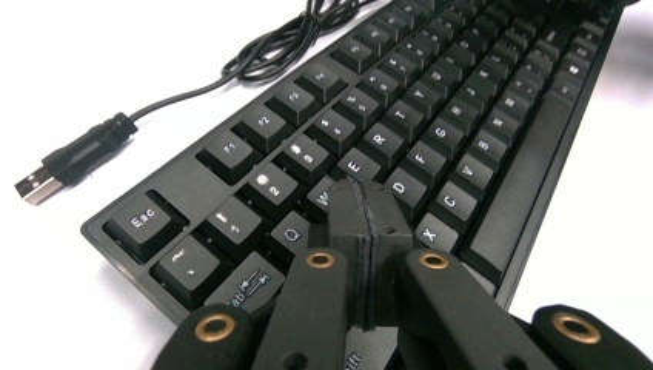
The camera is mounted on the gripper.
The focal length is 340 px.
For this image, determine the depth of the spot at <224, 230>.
11 cm
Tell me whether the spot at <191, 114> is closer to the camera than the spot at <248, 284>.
no
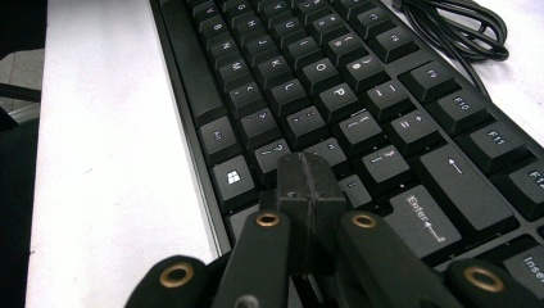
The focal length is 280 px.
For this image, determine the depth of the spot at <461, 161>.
10 cm
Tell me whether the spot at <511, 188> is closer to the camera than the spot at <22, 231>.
yes
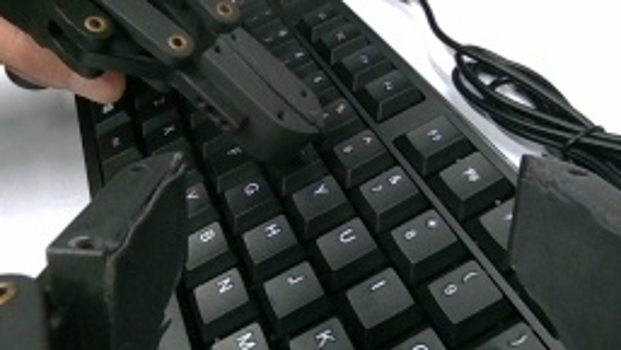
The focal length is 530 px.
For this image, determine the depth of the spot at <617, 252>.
7 cm
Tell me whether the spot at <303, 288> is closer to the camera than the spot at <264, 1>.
yes
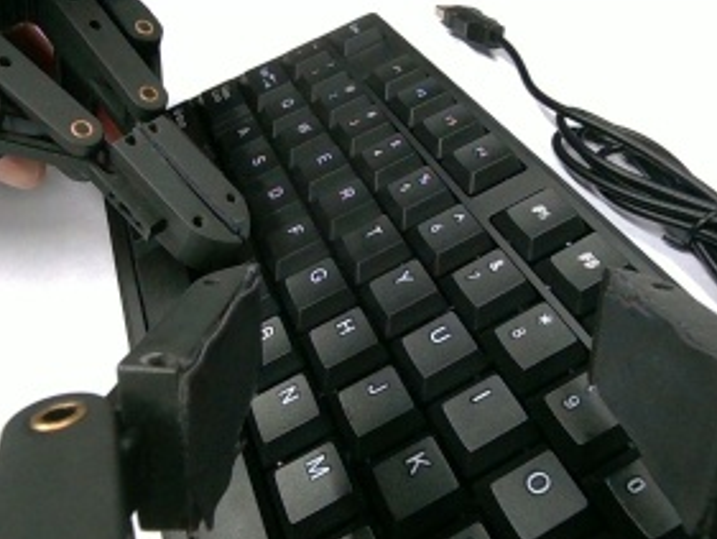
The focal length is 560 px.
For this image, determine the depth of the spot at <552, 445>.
11 cm
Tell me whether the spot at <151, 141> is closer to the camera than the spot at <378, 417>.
no
